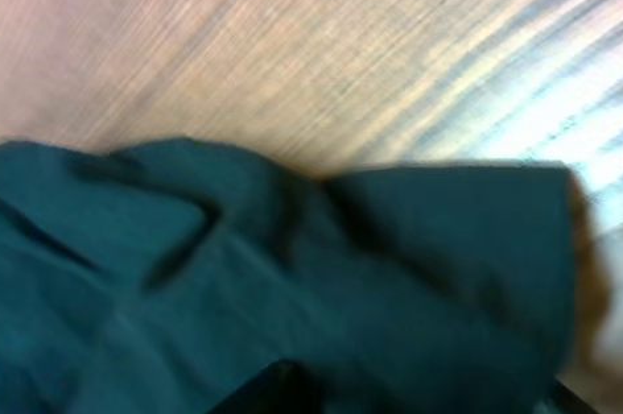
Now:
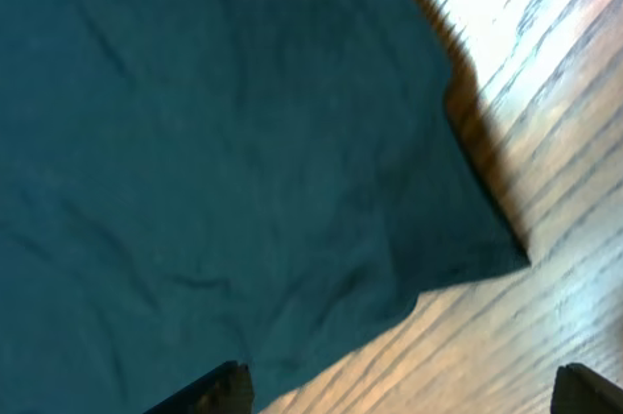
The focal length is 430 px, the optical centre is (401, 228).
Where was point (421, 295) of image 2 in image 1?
out of view
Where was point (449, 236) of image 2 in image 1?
out of view
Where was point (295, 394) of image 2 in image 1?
out of view
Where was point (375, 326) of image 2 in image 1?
out of view
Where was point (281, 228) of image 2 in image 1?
out of view
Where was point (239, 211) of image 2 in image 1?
out of view
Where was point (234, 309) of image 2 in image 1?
out of view
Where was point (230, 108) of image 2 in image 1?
out of view
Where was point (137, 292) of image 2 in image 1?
out of view
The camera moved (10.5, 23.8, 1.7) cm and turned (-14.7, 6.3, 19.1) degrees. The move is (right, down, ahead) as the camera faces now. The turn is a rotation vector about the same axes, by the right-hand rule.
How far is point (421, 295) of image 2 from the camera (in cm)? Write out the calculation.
Match in image 1: out of view, so can't triangulate
Depth by eye ≈ 19.2 cm
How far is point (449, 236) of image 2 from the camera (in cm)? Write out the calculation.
Match in image 1: out of view, so can't triangulate
Depth by eye ≈ 17.2 cm
